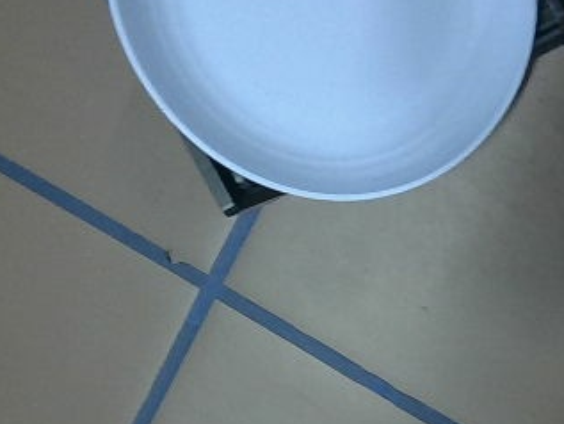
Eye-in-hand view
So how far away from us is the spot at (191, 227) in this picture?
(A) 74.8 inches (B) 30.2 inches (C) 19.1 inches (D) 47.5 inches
C
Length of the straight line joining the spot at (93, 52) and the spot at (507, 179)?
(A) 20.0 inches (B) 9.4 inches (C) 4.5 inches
B
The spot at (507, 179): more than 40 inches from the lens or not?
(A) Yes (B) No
B
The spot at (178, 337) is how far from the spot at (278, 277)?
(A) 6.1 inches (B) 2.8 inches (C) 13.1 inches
B
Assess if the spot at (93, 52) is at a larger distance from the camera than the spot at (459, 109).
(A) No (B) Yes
B
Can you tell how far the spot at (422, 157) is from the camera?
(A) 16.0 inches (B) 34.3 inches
A
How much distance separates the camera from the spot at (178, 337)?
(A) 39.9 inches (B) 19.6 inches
B
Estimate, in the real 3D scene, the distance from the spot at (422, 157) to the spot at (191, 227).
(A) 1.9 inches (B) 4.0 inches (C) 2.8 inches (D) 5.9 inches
D
